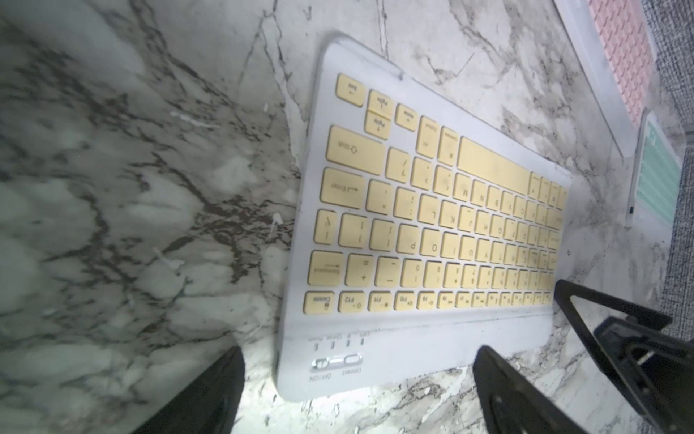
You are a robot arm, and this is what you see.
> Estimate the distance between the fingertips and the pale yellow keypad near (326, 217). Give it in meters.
approximately 0.054 metres
